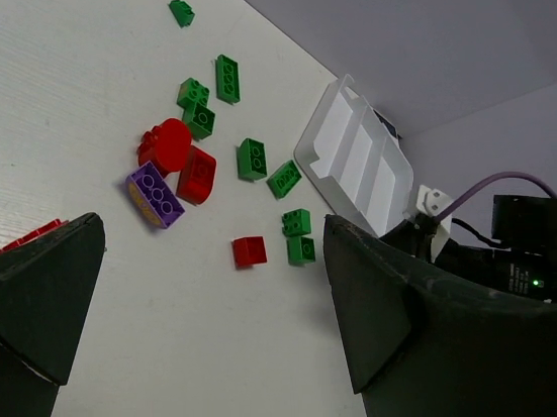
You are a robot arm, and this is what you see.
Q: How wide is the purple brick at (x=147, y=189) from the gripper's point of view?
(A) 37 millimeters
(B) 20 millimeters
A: (A)
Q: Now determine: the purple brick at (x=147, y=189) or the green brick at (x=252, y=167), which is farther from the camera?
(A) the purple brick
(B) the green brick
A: (B)
